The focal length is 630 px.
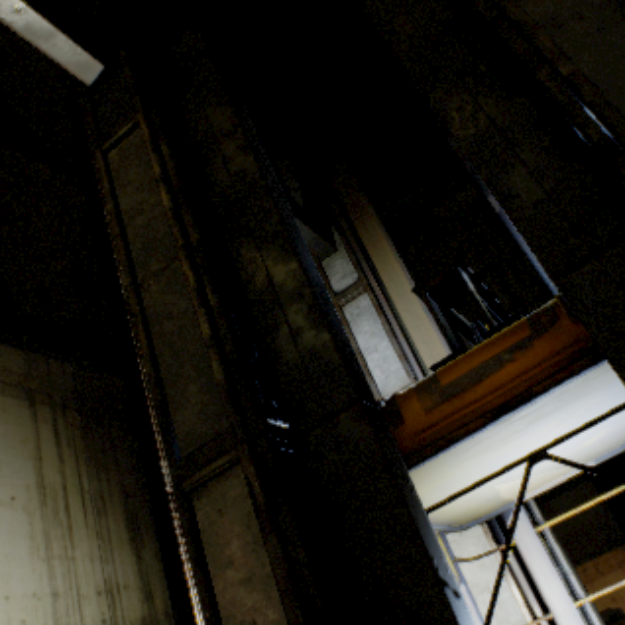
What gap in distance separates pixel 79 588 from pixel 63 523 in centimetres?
106

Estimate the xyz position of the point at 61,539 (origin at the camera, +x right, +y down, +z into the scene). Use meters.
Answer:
(-3.98, 3.62, 10.24)

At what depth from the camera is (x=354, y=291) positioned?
8404 millimetres

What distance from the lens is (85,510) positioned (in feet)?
35.9

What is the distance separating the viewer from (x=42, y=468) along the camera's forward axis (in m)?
10.7

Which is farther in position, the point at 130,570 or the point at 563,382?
the point at 130,570

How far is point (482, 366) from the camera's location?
3.79 m

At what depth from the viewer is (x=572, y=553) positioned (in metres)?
8.41

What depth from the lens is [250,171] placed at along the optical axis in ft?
15.6

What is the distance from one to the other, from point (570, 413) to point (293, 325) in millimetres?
2000

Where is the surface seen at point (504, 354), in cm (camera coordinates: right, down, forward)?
(116, 25, 374)

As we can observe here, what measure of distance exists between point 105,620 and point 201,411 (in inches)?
312

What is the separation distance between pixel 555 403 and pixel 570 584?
2884 mm

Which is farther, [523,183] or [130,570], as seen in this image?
[130,570]

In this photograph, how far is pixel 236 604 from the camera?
3320mm

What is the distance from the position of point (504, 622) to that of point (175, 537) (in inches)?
280

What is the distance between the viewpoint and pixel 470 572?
21.6 ft

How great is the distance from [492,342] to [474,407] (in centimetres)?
42

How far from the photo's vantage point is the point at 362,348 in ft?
26.6

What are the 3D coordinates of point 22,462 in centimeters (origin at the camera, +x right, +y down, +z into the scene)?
(-470, 245, 1044)
